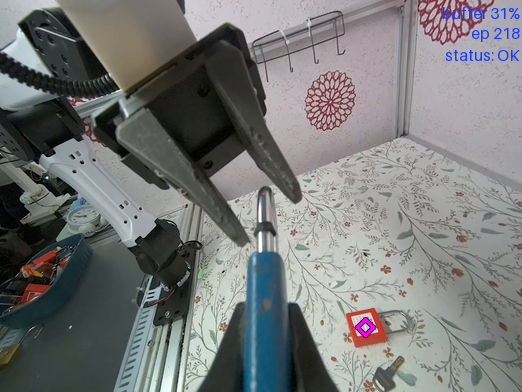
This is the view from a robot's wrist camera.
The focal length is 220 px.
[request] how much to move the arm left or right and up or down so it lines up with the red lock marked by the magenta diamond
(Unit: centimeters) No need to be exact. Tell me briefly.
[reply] Roughly 14 centimetres right and 22 centimetres down.
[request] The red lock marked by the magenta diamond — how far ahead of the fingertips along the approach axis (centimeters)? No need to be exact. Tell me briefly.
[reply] 14 centimetres along the approach axis.
